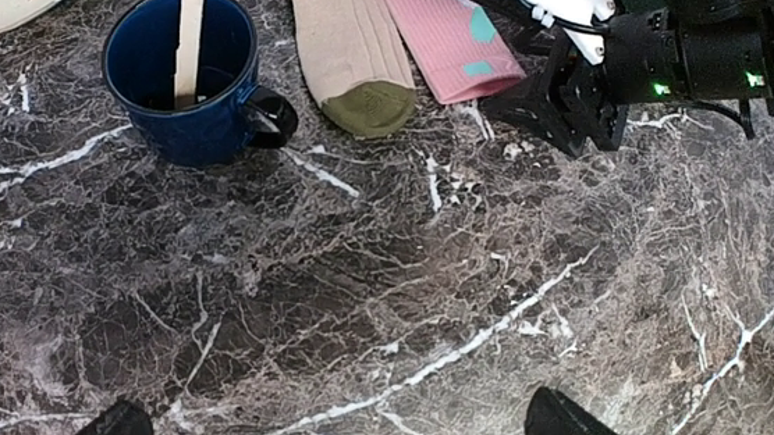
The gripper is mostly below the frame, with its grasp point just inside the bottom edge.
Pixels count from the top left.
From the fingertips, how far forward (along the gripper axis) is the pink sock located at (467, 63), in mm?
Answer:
294 mm
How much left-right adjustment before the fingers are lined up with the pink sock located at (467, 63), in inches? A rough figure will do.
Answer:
4 in right
